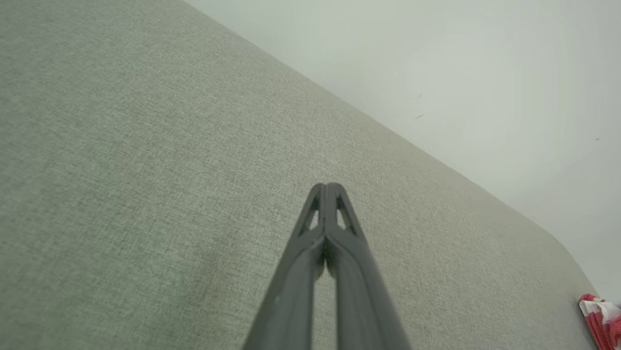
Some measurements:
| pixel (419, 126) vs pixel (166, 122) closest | Pixel (166, 122). |
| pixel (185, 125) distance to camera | 20.5 centimeters. |
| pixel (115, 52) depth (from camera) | 21.9 centimeters. |
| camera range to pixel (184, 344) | 12.7 centimeters. |
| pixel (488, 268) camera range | 31.2 centimeters. |
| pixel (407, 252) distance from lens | 25.1 centimeters. |
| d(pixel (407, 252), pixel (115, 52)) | 27.4 centimeters. |
